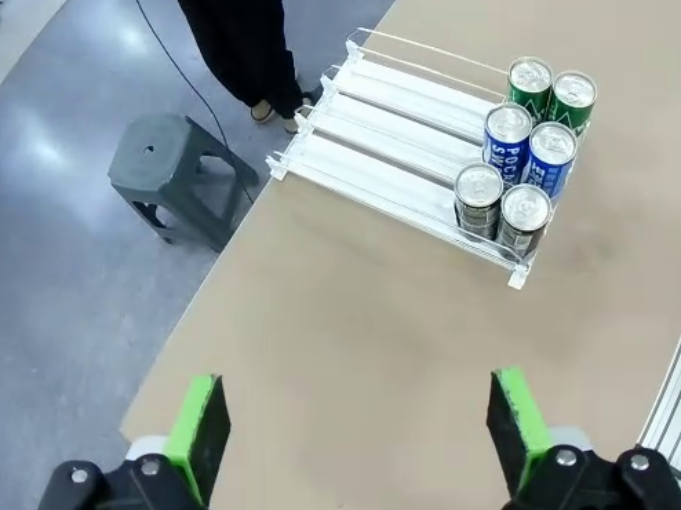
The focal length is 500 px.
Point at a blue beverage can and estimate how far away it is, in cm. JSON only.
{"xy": [552, 141], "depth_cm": 49.0}
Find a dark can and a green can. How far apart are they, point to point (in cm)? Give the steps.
Dark can: pixel (527, 208), depth: about 49.0 cm
Green can: pixel (572, 98), depth: about 50.4 cm
Difference across the image: about 14.0 cm
Depth difference = 50.4 - 49.0 = 1.4 cm
Straight-line distance = sqrt(difference across the image^2 + depth difference^2) = sqrt(14.0^2 + 1.4^2) = 14.1 cm
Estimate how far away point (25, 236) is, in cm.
193.3
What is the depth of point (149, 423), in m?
0.613
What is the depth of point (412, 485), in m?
0.525
